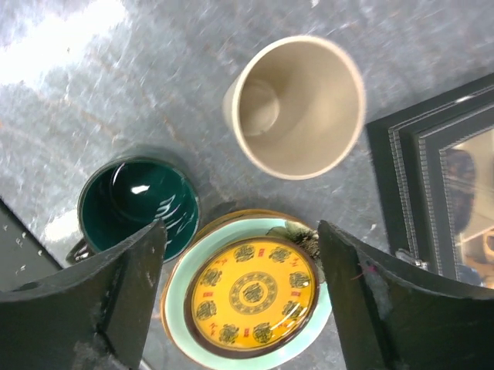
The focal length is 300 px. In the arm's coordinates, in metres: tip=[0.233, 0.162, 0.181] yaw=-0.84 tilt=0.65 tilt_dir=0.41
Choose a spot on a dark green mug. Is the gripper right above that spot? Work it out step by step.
Dark green mug: at (137, 189)
Spot straight below the gripper: (204, 165)
Offset right in the image ~ -0.067 m
Offset up in the image ~ -0.019 m
Image right, in the arm's axes = (cos(yaw), sin(yaw)) = (cos(-0.84), sin(-0.84)) = (0.667, -0.745)
Image up, in the arm's axes = (-sin(yaw), cos(yaw)) = (0.745, 0.667)
Move = offset right * image right + offset up * image up = -0.067 * (0.667, -0.745) + (-0.019) * (0.745, 0.667) = (-0.059, 0.037) m
Goal = tip + move = (0.233, 0.162) + (-0.059, 0.037) = (0.174, 0.199) m
Distance to move = sqrt((-0.059)**2 + 0.037**2) = 0.070 m
Lined up (within 0.02 m)? 0.070 >= 0.02, so no
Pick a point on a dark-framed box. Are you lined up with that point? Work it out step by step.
Dark-framed box: at (433, 148)
Spot straight below the gripper: (204, 165)
Offset right in the image ~ 0.203 m
Offset up in the image ~ 0.020 m
Image right, in the arm's axes = (cos(yaw), sin(yaw)) = (cos(-0.84), sin(-0.84)) = (0.667, -0.745)
Image up, in the arm's axes = (-sin(yaw), cos(yaw)) = (0.745, 0.667)
Move = offset right * image right + offset up * image up = 0.203 * (0.667, -0.745) + 0.020 * (0.745, 0.667) = (0.150, -0.138) m
Goal = tip + move = (0.233, 0.162) + (0.150, -0.138) = (0.383, 0.024) m
Distance to move = sqrt(0.150**2 + (-0.138)**2) = 0.204 m
Lined up (within 0.02 m)? 0.204 >= 0.02, so no
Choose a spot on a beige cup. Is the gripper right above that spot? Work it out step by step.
Beige cup: at (294, 107)
Spot straight below the gripper: (204, 165)
Offset right in the image ~ 0.082 m
Offset up in the image ~ 0.057 m
Image right, in the arm's axes = (cos(yaw), sin(yaw)) = (cos(-0.84), sin(-0.84)) = (0.667, -0.745)
Image up, in the arm's axes = (-sin(yaw), cos(yaw)) = (0.745, 0.667)
Move = offset right * image right + offset up * image up = 0.082 * (0.667, -0.745) + 0.057 * (0.745, 0.667) = (0.097, -0.023) m
Goal = tip + move = (0.233, 0.162) + (0.097, -0.023) = (0.330, 0.139) m
Distance to move = sqrt(0.097**2 + (-0.023)**2) = 0.100 m
Lined up (within 0.02 m)? 0.100 >= 0.02, so no
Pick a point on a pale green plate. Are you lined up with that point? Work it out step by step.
Pale green plate: at (237, 230)
Spot straight below the gripper: (204, 165)
Offset right in the image ~ 0.026 m
Offset up in the image ~ -0.062 m
Image right, in the arm's axes = (cos(yaw), sin(yaw)) = (cos(-0.84), sin(-0.84)) = (0.667, -0.745)
Image up, in the arm's axes = (-sin(yaw), cos(yaw)) = (0.745, 0.667)
Move = offset right * image right + offset up * image up = 0.026 * (0.667, -0.745) + (-0.062) * (0.745, 0.667) = (-0.029, -0.061) m
Goal = tip + move = (0.233, 0.162) + (-0.029, -0.061) = (0.204, 0.101) m
Distance to move = sqrt((-0.029)**2 + (-0.061)**2) = 0.068 m
Lined up (within 0.02 m)? 0.068 >= 0.02, so no
